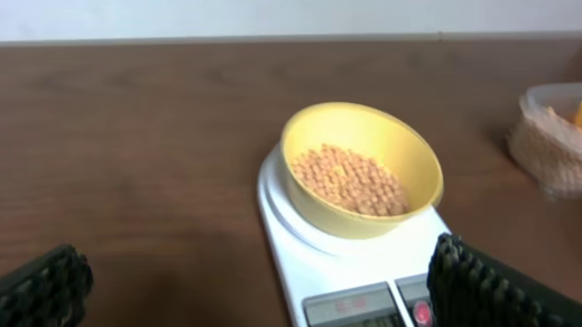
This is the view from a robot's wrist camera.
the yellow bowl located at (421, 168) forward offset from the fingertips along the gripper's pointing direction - 7.1 inches.
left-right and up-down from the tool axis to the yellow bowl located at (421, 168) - Right 5.1 inches, then down 3.1 inches.
